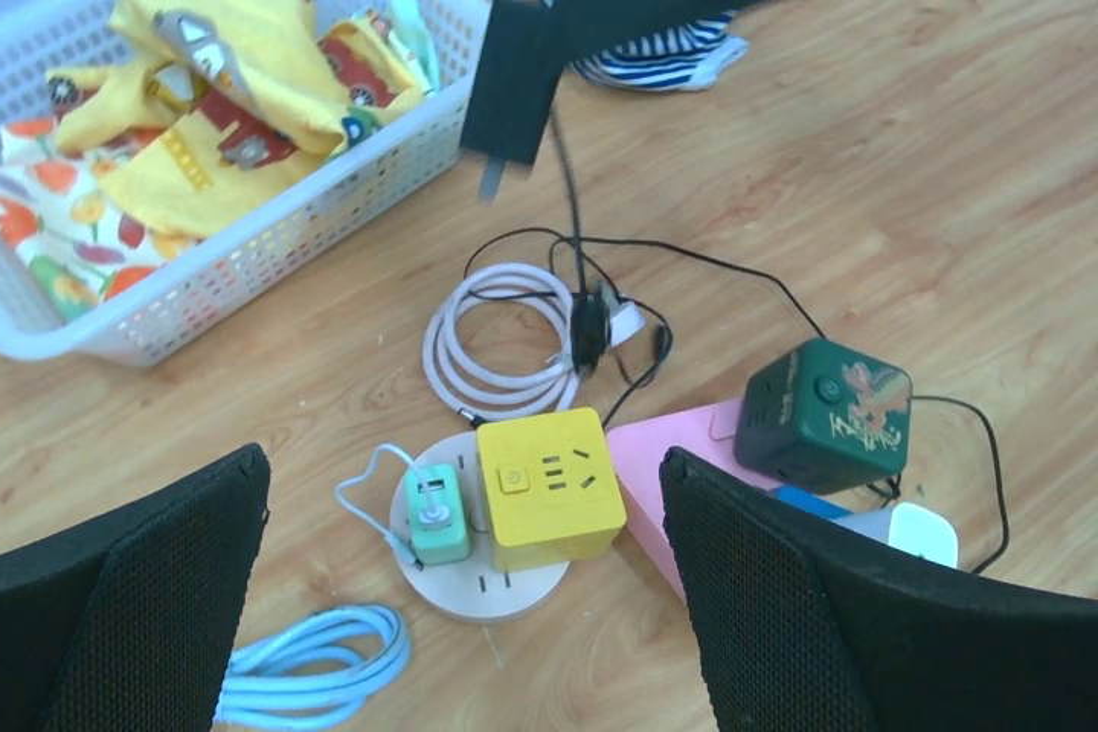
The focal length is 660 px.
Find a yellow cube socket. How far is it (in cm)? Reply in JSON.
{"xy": [557, 511], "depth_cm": 29.1}
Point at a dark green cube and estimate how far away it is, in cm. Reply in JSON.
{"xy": [821, 435], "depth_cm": 29.5}
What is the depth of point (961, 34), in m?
0.533
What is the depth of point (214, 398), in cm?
42.3
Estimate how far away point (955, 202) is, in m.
0.460
